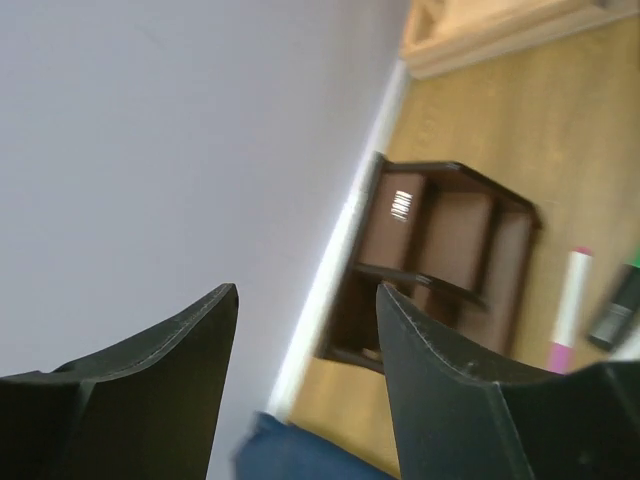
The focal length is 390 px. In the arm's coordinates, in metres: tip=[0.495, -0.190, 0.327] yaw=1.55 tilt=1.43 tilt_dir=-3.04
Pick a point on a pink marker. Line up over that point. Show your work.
Pink marker: at (563, 337)
Where the gripper would land: (526, 391)
Gap right in the picture ≈ 0.043 m
Gap up in the picture ≈ 0.041 m
Picture right, in the arm's axes = (cos(yaw), sin(yaw)) = (cos(1.55), sin(1.55)) = (0.021, 1.000)
Picture up, in the arm's axes = (-sin(yaw), cos(yaw)) = (-1.000, 0.021)
Move = gap right * picture right + gap up * picture up = 0.043 * (0.021, 1.000) + 0.041 * (-1.000, 0.021) = (-0.040, 0.044) m
Goal = tip + move = (0.495, -0.190) + (-0.040, 0.044) = (0.455, -0.146) m
Distance to move = sqrt((-0.040)^2 + 0.044^2) = 0.059 m
Lined up already (within 0.02 m)? 0.059 >= 0.02, so no
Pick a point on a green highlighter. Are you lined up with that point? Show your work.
Green highlighter: at (614, 322)
Where the gripper would land: (526, 391)
Gap right in the picture ≈ 0.084 m
Gap up in the picture ≈ 0.045 m
Picture right, in the arm's axes = (cos(yaw), sin(yaw)) = (cos(1.55), sin(1.55)) = (0.021, 1.000)
Picture up, in the arm's axes = (-sin(yaw), cos(yaw)) = (-1.000, 0.021)
Move = gap right * picture right + gap up * picture up = 0.084 * (0.021, 1.000) + 0.045 * (-1.000, 0.021) = (-0.043, 0.085) m
Goal = tip + move = (0.495, -0.190) + (-0.043, 0.085) = (0.452, -0.105) m
Distance to move = sqrt((-0.043)^2 + 0.085^2) = 0.095 m
Lined up (within 0.02 m)? 0.095 >= 0.02, so no
